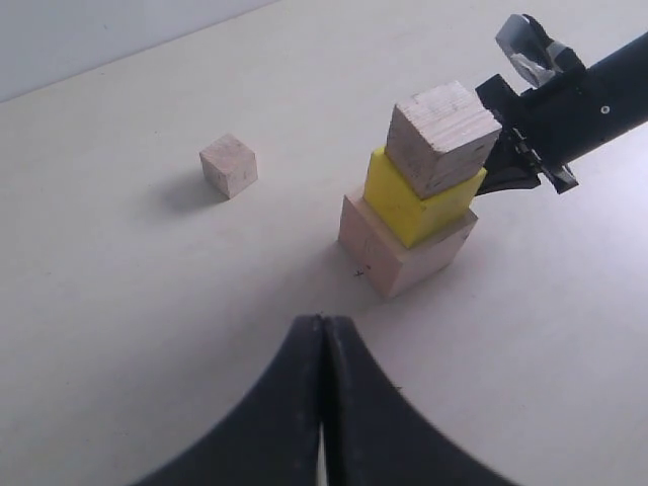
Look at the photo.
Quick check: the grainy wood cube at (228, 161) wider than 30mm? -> Yes
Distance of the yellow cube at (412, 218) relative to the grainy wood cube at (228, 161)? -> 201mm
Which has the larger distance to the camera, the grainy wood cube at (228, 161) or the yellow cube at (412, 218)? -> The grainy wood cube
